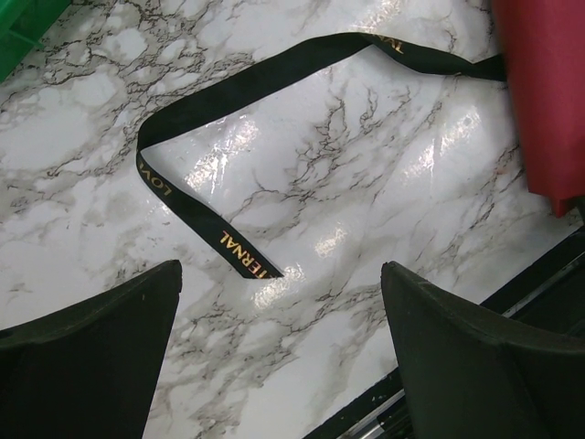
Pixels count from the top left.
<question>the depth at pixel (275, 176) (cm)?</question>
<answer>Approximately 29.6 centimeters</answer>
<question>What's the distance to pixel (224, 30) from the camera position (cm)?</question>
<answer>Approximately 27.2 centimeters</answer>
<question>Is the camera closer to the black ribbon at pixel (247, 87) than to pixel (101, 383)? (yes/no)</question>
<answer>No</answer>
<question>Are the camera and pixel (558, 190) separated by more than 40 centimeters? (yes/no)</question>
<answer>No</answer>
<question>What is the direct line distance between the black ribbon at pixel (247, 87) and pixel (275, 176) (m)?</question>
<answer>Approximately 0.073 meters</answer>
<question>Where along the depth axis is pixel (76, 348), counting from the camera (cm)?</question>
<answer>Approximately 7.9 centimeters</answer>
